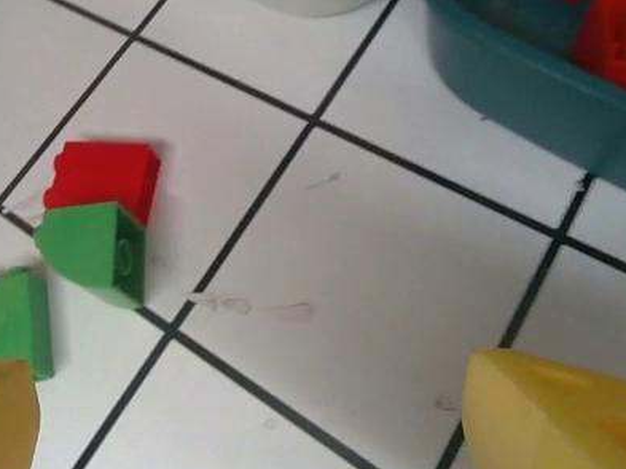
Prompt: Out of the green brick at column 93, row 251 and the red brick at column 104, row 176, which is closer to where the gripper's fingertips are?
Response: green brick

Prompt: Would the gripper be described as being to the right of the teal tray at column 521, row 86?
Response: no

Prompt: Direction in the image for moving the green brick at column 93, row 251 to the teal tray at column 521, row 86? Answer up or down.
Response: up

